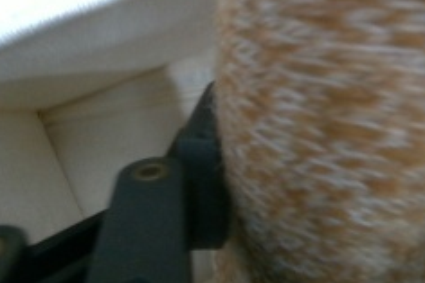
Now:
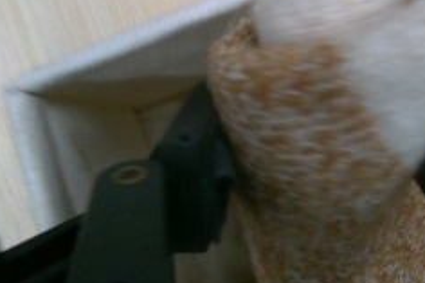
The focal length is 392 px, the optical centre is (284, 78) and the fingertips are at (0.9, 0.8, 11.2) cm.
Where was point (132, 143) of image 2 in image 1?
[35, 161]
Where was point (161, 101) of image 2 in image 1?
[77, 99]
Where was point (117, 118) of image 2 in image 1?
[14, 124]
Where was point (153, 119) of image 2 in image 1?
[68, 124]
